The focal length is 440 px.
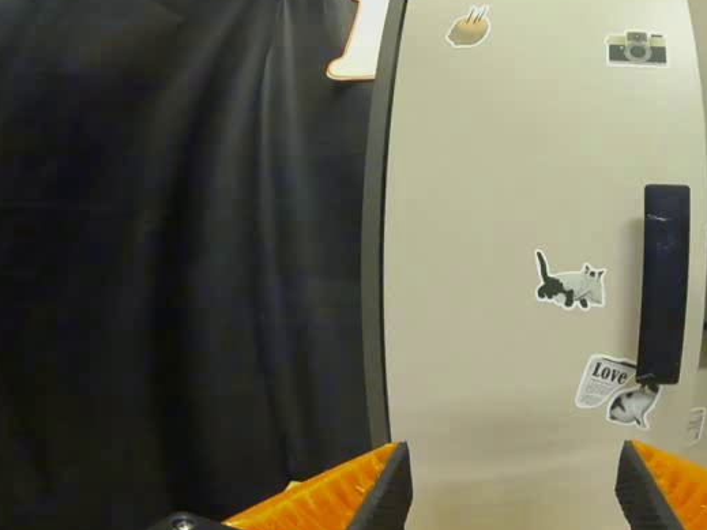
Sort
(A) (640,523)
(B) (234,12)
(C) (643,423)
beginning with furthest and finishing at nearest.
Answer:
(B) (234,12), (C) (643,423), (A) (640,523)

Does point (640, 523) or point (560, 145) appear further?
point (560, 145)

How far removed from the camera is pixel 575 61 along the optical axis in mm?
234

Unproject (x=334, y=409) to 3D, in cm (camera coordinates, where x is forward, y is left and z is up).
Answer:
(82.4, 5.4, -31.7)

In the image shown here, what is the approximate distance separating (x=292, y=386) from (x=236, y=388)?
116 mm

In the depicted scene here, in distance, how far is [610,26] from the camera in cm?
22.0

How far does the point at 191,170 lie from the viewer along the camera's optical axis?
2.169 feet

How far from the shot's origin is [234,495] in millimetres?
673

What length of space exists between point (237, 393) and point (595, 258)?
0.658m

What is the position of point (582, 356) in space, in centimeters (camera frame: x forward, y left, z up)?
(24.6, -14.3, -6.9)

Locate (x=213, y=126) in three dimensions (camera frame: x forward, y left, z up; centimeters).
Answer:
(69.2, 25.9, 25.6)

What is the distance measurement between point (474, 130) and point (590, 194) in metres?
0.091

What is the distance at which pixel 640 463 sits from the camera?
3.96 inches

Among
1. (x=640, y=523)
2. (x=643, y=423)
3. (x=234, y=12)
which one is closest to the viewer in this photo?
(x=640, y=523)

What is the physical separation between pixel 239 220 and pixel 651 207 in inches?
26.28

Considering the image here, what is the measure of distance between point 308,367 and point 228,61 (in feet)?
2.123

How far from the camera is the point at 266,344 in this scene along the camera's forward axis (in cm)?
78.9

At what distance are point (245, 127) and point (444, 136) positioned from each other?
586 mm

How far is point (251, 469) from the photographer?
0.712m

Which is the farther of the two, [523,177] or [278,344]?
[278,344]

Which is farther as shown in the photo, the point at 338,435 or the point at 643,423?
the point at 338,435

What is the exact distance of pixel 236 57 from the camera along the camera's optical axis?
2.334 feet

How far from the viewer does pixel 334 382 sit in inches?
32.40
